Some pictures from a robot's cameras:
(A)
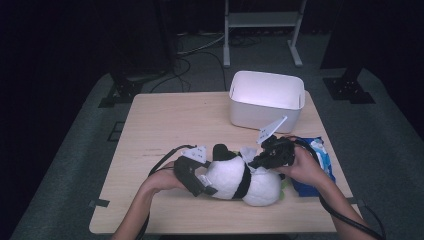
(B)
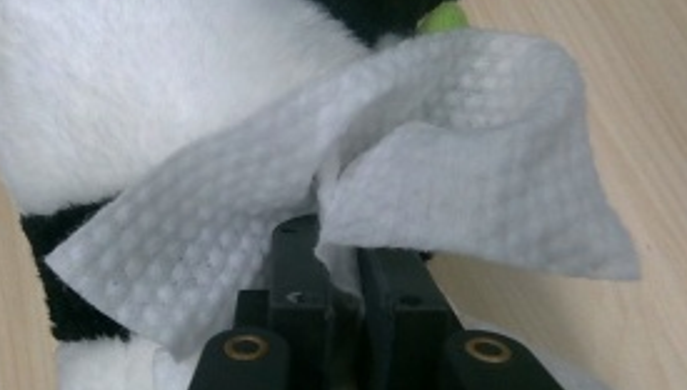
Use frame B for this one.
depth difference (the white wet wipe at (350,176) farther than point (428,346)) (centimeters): 2.4
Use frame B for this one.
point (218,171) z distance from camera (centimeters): 9.7
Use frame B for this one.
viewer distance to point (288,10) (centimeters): 12.3
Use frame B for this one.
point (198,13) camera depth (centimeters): 12.0
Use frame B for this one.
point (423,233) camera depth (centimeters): 9.7
